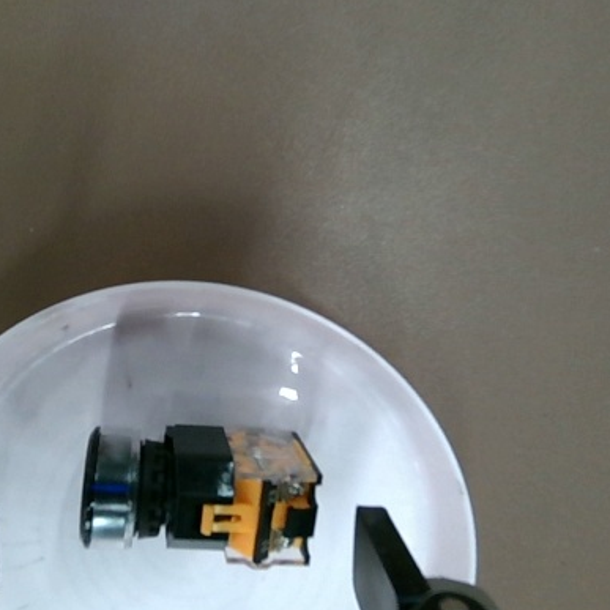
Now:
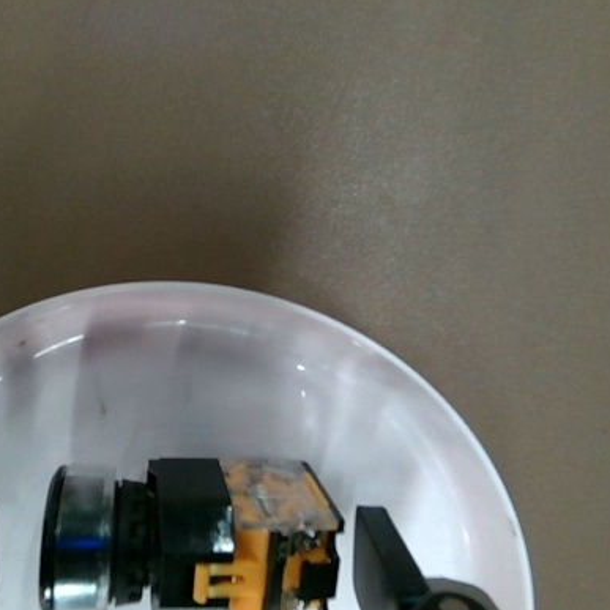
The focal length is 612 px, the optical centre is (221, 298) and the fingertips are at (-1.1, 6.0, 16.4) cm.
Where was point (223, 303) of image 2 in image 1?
[230, 299]
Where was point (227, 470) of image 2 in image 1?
[230, 436]
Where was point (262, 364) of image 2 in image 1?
[261, 350]
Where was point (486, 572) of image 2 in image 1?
[441, 529]
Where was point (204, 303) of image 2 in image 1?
[214, 299]
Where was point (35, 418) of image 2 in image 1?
[74, 389]
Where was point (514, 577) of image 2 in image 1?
[462, 532]
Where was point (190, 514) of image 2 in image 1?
[200, 467]
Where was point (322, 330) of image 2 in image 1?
[311, 324]
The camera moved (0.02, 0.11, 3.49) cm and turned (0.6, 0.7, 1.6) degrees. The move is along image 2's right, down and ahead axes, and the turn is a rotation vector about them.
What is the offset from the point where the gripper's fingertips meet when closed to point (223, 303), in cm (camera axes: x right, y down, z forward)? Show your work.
Match in image 1: (230, 299)
Lens distortion: small
Without the rotation = (230, 299) rotated by (-0.6, -0.7, -1.6) degrees = (223, 305)
Parallax in y = 305 - 303 = 2 px, too small to triangulate
Depth by eye ≈ 14.8 cm
Right of the camera = (x - centre x) × depth / focal length = (223 - 221) × 14.8 / 612 = 0.0 cm
Down from the camera = (y - centre y) × depth / focal length = (303 - 298) × 14.8 / 612 = 0.1 cm
Offset = (right, down, depth) - fingertips = (0.0, 0.1, 14.8) - (-1.1, 6.0, 16.4) = (1.1, -5.9, -1.6) cm
Between the fingers? no
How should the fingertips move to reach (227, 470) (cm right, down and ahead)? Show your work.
Match in image 1: (230, 436)
Lens distortion: small
Without the rotation = (230, 436) rotated by (-0.6, -0.7, -1.6) degrees = (226, 443)
Parallax in y = 443 - 470 = -27 px
Pixels from centre = 443 - 298 = 145 px
Depth = (focal length × move down - pixels from centre × move ahead) / parallax = (612 × 0.11 - 145 × 3.49) / (-27) = (67.32 - 506.05) / (-27) = -438.73 / (-27) = 16.2 cm
Right of the camera = (x - centre x) × depth / focal length = (227 - 221) × 16.2 / 612 = 0.2 cm
Down from the camera = (y - centre y) × depth / focal length = (470 - 298) × 16.2 / 612 = 4.6 cm
Offset = (right, down, depth) - fingertips = (0.2, 4.6, 16.2) - (-1.1, 6.0, 16.4) = (1.3, -1.4, -0.2) cm
Between the fingers? maybe
